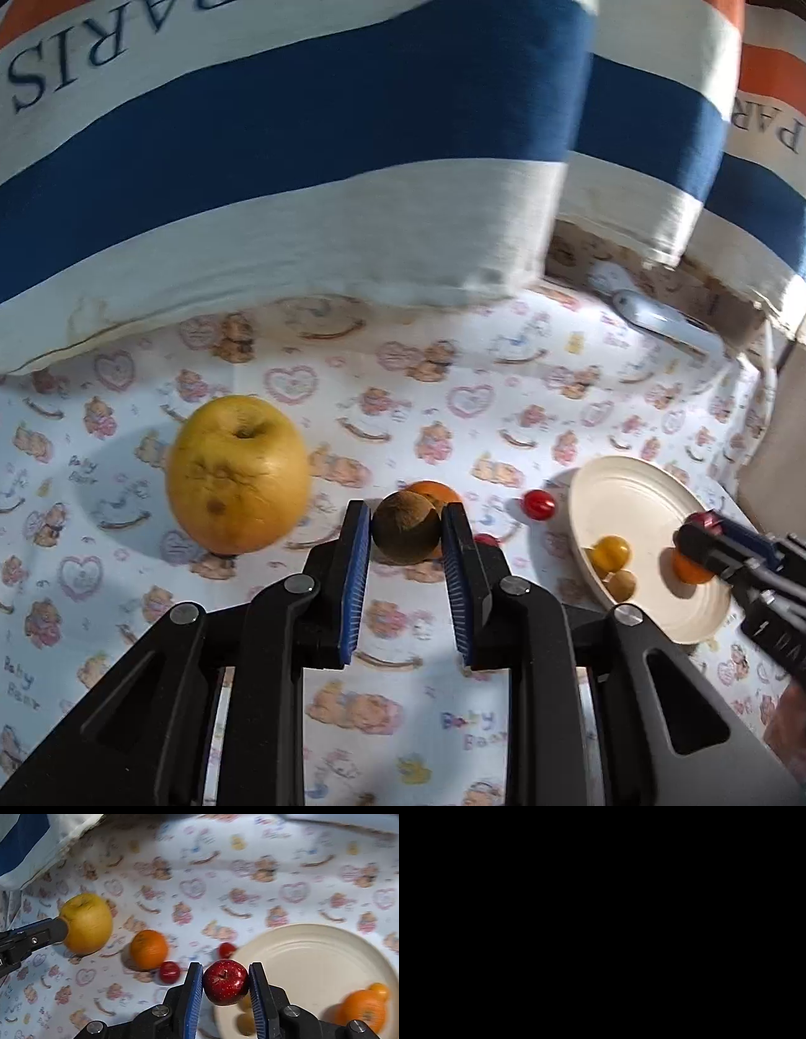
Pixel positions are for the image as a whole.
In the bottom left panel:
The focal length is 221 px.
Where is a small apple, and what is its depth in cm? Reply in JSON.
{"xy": [169, 972], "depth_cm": 23.2}
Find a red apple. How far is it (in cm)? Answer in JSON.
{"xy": [226, 982], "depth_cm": 11.0}
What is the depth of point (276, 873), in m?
0.254
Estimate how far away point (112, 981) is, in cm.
24.5
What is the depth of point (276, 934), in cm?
25.4
